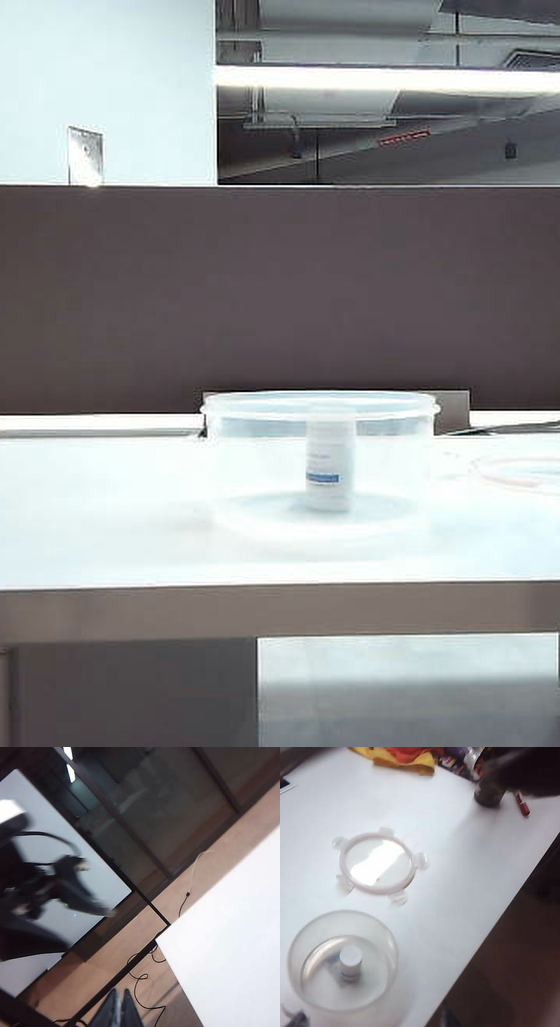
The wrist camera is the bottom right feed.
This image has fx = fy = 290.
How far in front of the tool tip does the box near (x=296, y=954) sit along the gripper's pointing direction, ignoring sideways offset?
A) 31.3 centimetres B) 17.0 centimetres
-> A
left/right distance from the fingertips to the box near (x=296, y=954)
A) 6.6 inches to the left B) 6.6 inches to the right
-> A
